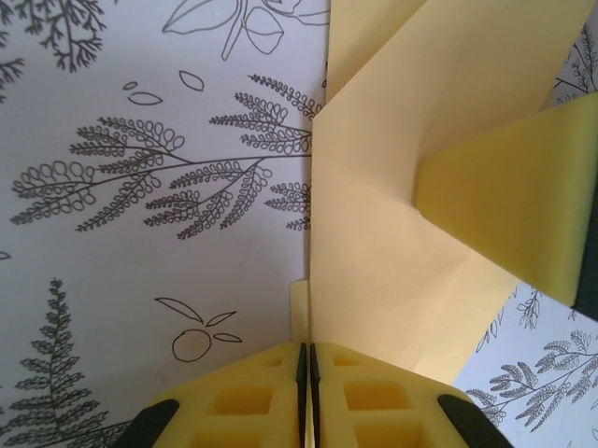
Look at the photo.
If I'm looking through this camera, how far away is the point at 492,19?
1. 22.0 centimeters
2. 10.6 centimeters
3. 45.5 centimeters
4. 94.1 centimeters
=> 2
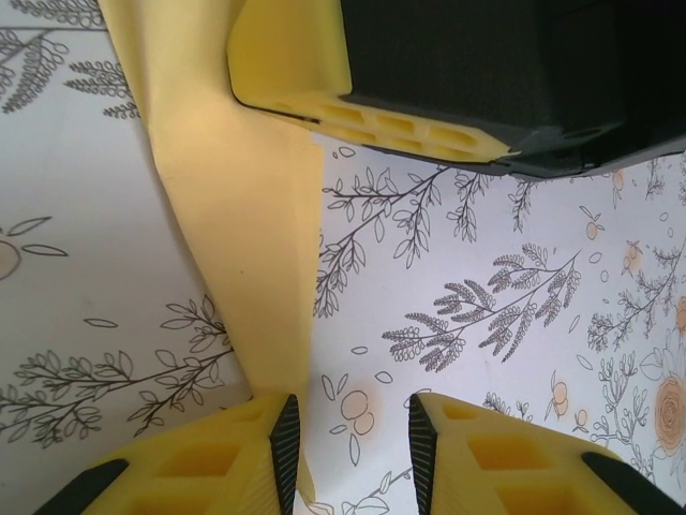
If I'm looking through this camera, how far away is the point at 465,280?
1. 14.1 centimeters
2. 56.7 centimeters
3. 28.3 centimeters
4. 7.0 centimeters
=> 1
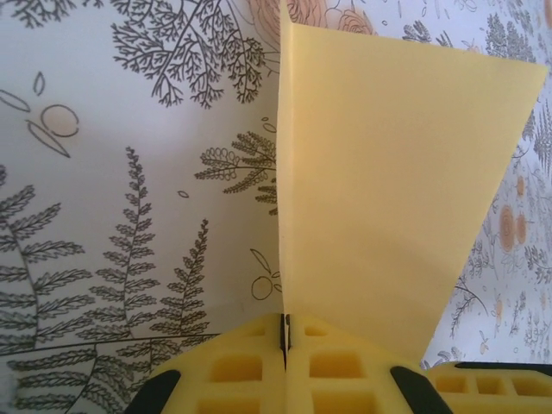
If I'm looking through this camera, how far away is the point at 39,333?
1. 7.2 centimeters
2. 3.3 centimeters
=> 1
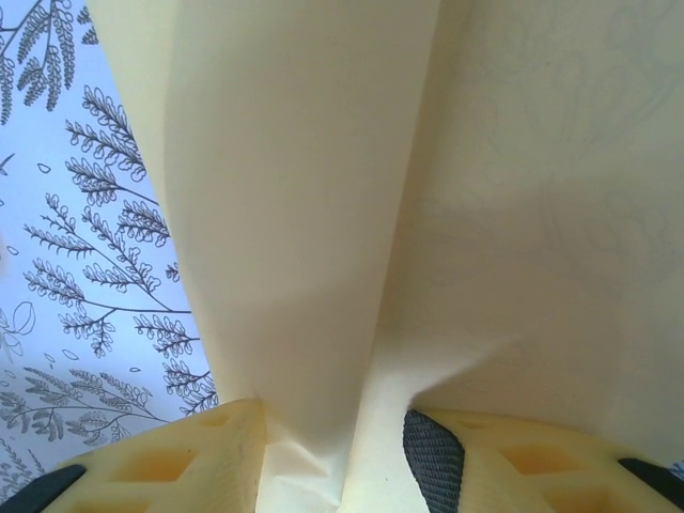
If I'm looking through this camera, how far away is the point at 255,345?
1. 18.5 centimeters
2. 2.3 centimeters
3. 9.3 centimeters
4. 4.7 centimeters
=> 3
